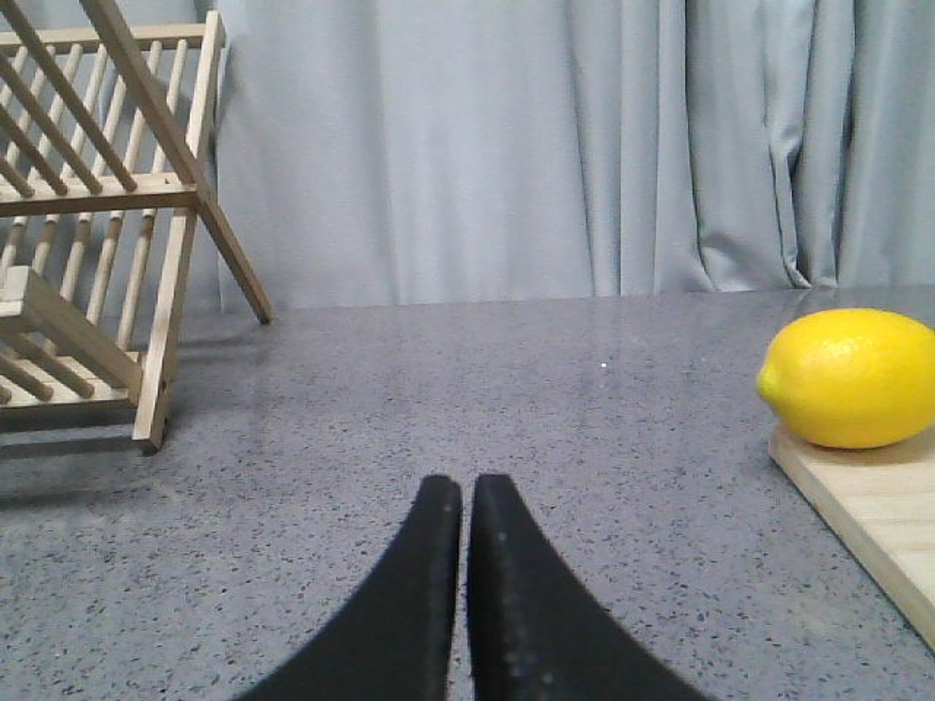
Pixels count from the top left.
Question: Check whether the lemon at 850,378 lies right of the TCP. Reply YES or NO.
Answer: YES

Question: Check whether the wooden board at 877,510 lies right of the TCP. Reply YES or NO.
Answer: YES

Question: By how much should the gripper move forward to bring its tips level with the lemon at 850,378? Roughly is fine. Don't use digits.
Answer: nineteen centimetres

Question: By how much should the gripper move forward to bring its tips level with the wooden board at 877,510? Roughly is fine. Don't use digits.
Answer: fifteen centimetres

